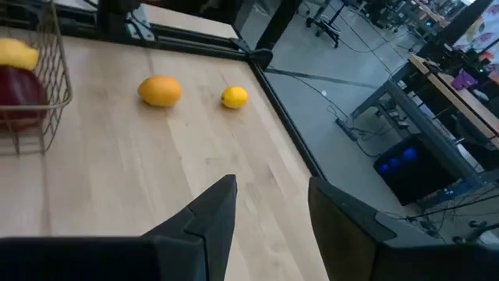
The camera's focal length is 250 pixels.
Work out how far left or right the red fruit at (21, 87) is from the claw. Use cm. Left by 31.2 cm.
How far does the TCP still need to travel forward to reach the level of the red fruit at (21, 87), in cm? 23.3 cm.
